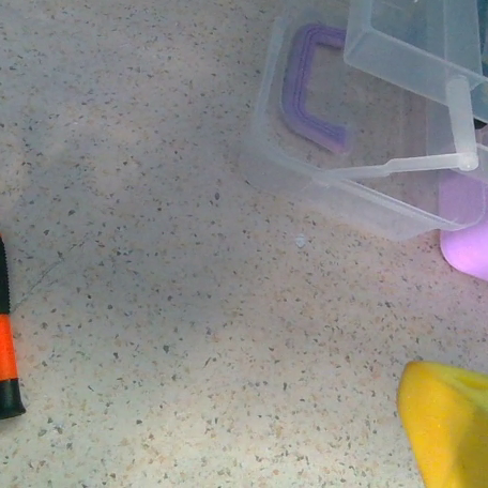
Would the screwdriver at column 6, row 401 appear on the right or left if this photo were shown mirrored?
Right

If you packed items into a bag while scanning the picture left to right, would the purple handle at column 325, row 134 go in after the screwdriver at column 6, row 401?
Yes

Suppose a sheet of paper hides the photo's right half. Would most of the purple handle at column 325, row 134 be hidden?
Yes

